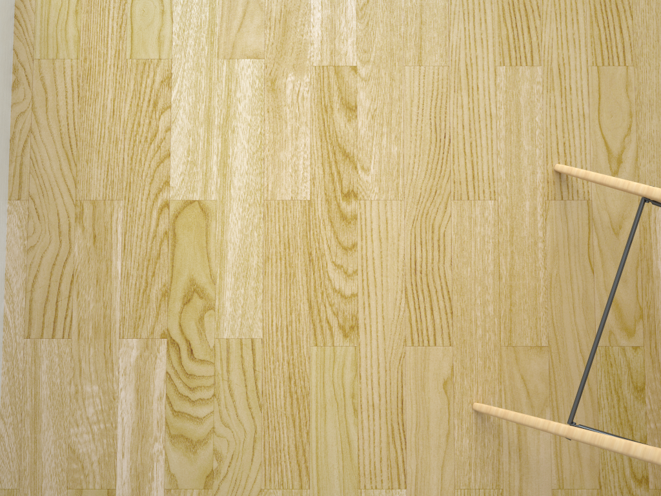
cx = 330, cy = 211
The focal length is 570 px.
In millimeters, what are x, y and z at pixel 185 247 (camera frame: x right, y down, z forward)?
(-234, 57, 922)

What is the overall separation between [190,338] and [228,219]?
20 centimetres

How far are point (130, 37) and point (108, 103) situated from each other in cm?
11

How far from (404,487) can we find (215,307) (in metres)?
0.41

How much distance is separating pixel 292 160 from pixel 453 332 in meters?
0.38

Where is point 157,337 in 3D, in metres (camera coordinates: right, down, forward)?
(-0.28, 0.20, 0.91)

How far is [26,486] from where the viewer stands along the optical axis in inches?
35.3

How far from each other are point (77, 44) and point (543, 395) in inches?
37.2

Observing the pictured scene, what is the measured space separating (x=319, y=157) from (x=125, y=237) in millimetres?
339

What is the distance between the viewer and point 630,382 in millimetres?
909

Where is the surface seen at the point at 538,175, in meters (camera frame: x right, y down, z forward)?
(0.34, -0.06, 0.93)

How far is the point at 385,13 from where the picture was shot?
37.2 inches

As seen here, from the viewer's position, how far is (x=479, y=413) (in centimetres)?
90

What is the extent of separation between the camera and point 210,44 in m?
0.94

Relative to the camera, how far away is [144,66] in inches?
37.0

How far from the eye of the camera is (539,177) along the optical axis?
3.05 feet

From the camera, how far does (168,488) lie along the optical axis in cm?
90

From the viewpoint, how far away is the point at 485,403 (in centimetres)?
91
